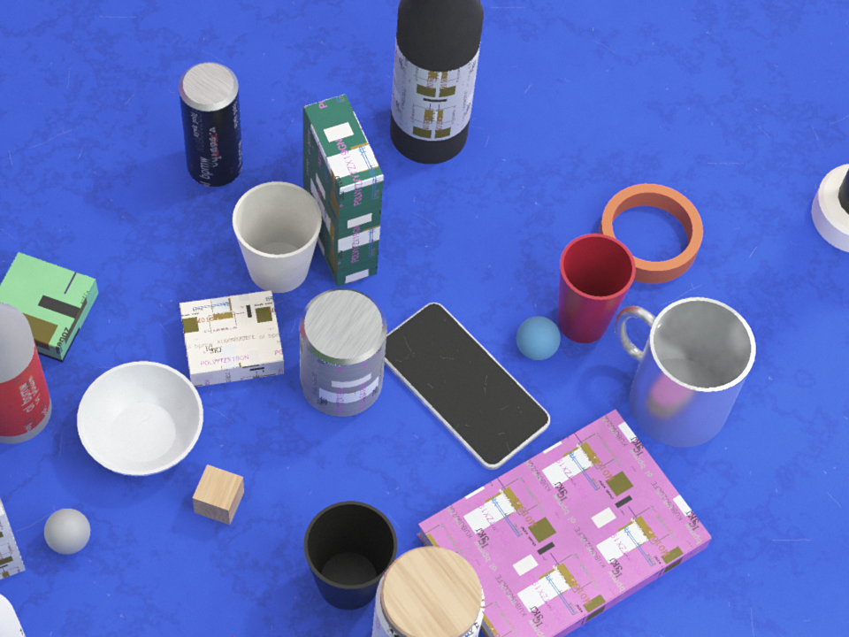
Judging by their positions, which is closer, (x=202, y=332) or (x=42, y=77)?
(x=202, y=332)

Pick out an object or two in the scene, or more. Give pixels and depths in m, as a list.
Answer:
- phone (463,386): 1.648 m
- mug (692,357): 1.673 m

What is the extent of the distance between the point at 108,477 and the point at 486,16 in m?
0.614

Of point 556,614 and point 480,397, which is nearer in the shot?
point 556,614

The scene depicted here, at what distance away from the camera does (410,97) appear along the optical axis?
1.683m

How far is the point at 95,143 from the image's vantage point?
175.8cm

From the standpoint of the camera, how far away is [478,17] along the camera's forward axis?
63.40 inches

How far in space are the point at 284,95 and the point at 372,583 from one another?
545mm

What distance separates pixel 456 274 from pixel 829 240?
1.169 ft

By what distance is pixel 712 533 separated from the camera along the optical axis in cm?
160.3

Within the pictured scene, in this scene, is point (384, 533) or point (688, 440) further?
point (688, 440)

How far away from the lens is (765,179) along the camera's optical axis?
1.782 m

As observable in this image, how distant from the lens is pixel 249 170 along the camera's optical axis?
1754 mm

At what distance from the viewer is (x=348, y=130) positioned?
5.174ft

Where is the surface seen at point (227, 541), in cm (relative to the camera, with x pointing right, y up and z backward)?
(-16.8, -19.0, -157.5)

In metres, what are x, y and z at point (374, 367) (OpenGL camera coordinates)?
(-0.043, -0.042, -1.573)

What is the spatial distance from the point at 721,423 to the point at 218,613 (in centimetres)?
46.9

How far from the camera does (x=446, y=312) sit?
5.521ft
